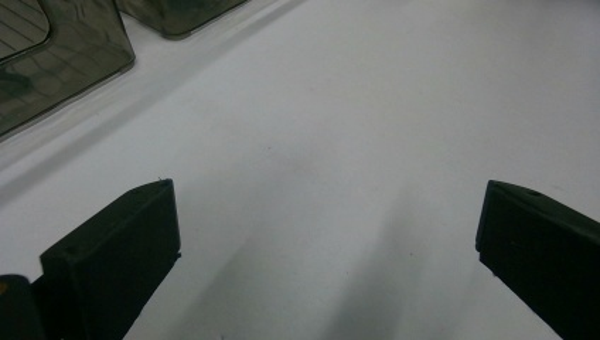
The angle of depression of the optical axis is 54 degrees.
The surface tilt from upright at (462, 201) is 90 degrees.
